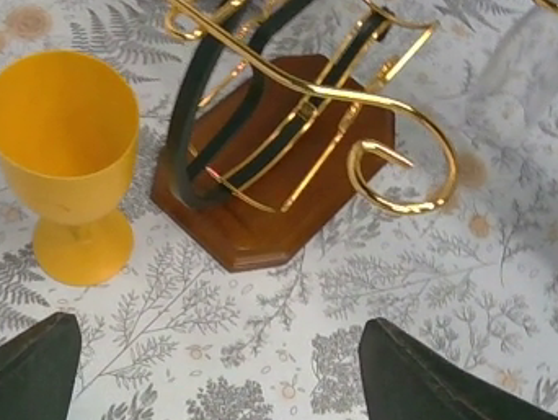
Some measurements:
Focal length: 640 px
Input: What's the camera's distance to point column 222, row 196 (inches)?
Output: 18.4 in
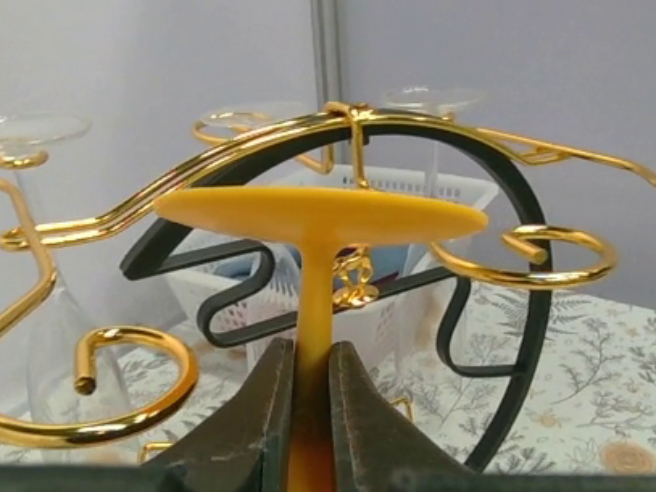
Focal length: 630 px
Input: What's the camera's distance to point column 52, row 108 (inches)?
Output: 22.4 in
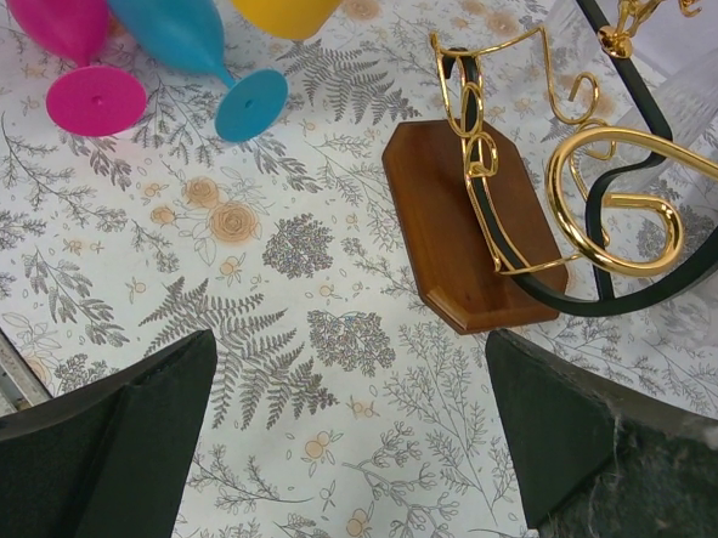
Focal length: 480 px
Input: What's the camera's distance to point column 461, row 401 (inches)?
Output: 14.4 in
